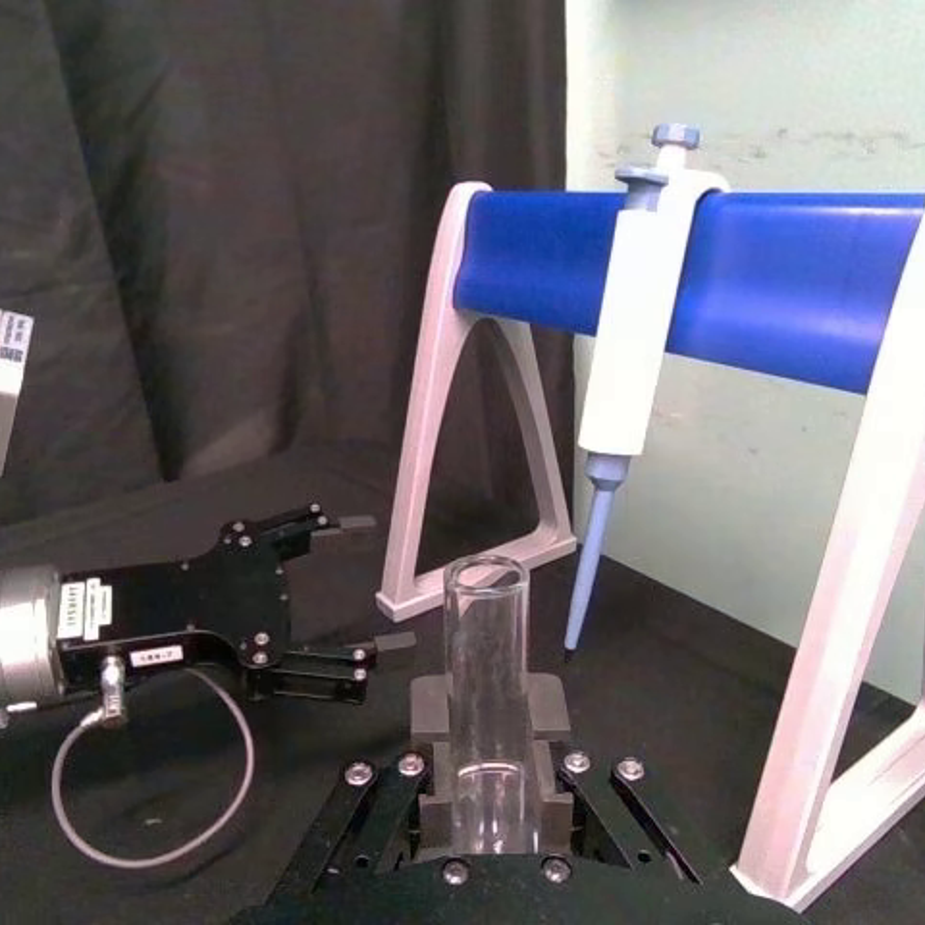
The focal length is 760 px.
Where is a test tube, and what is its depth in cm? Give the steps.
Position in the image: (488, 602)
Endpoints: (449, 706), (526, 703)
Apparent size = sqrt((526 - 449)^2 + (706 - 703)^2) = 77 px
True size: about 1.5 cm
Depth = focal length * true size / apparent size = 760 * 1.5 / 77 = 14.8 cm
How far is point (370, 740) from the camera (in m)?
0.419
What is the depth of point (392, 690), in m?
0.458
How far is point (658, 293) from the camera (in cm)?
31.0
